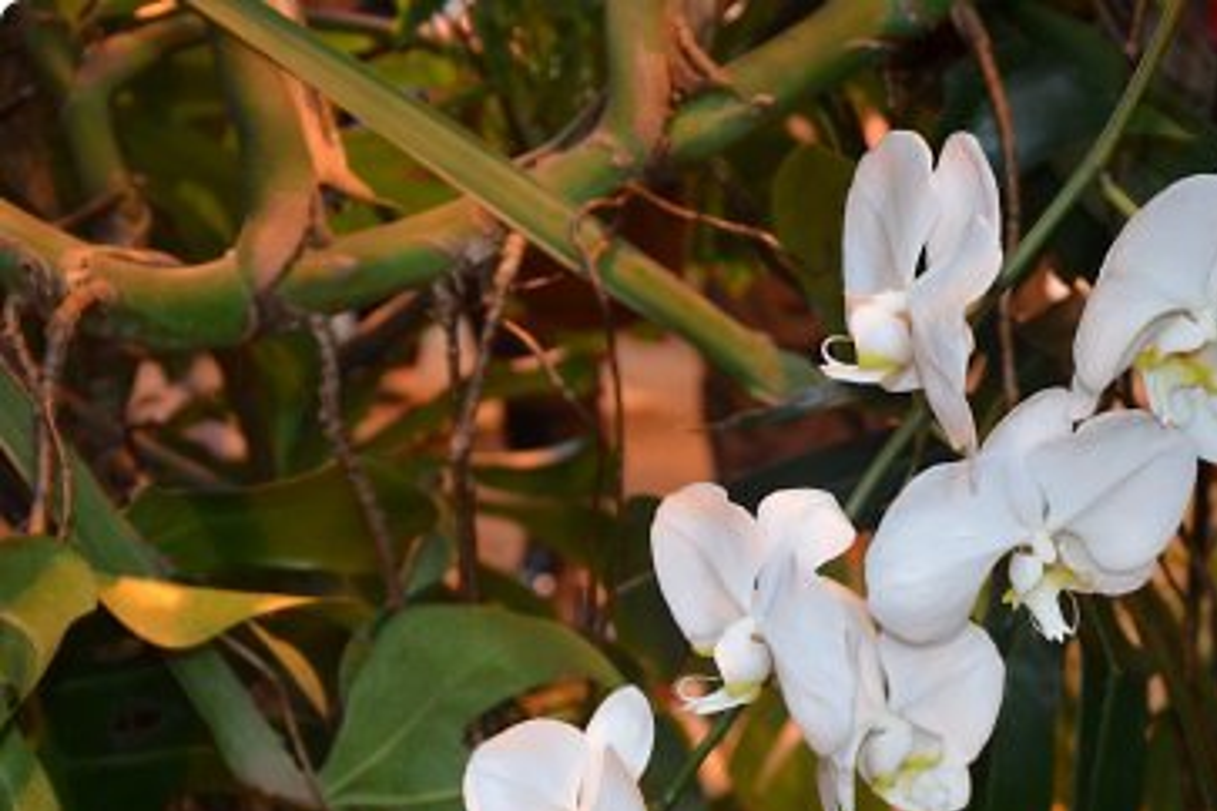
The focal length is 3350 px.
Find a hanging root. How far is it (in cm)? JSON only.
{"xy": [471, 407], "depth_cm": 112.2}
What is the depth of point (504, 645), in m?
1.143
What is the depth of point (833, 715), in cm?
93.4
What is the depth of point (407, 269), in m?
1.081
